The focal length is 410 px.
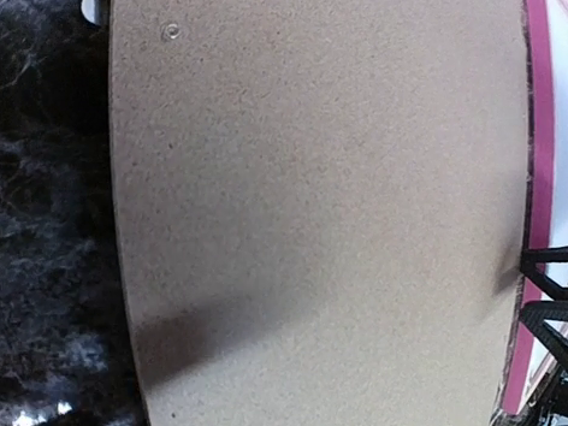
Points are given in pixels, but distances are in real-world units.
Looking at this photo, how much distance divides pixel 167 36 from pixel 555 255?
30.8 cm

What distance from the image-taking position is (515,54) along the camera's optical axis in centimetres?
25.2

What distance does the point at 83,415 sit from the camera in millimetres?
93

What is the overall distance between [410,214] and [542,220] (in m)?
0.197

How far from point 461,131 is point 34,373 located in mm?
210

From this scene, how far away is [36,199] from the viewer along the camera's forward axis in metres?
0.083

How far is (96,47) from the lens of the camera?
88mm

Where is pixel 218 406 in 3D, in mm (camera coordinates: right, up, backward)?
(-21, -59, -117)

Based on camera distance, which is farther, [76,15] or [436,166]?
[436,166]

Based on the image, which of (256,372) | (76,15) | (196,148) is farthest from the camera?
(256,372)

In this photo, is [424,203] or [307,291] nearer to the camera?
[307,291]

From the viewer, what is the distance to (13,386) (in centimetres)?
8.0

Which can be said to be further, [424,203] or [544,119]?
[544,119]

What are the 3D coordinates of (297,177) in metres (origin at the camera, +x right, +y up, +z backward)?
(0.004, 0.011, -0.130)

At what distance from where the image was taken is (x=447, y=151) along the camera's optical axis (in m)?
0.191

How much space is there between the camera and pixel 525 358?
317 mm

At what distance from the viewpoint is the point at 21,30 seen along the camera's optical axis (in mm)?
75

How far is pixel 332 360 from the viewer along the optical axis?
0.492 ft

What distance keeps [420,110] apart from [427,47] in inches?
1.24

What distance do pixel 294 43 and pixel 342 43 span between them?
2.3cm

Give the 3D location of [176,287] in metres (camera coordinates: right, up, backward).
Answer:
(-0.028, -0.019, -0.105)

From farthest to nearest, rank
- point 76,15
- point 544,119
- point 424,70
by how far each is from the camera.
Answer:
point 544,119 → point 424,70 → point 76,15

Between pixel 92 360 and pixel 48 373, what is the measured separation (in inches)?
0.49
